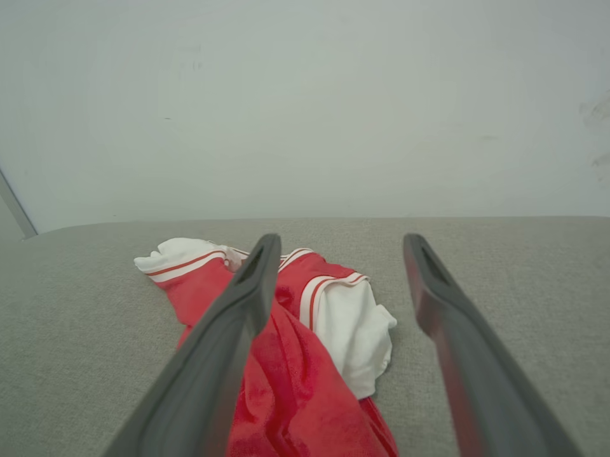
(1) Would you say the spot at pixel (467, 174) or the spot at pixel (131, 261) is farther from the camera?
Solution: The spot at pixel (467, 174)
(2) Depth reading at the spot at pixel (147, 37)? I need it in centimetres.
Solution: 64.2 cm
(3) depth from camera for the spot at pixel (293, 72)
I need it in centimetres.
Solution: 58.9 cm
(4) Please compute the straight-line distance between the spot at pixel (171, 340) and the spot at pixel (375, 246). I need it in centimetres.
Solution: 23.9 cm
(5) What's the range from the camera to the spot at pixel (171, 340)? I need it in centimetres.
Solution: 29.6 cm
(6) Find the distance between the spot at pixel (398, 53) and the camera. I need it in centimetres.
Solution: 52.3 cm
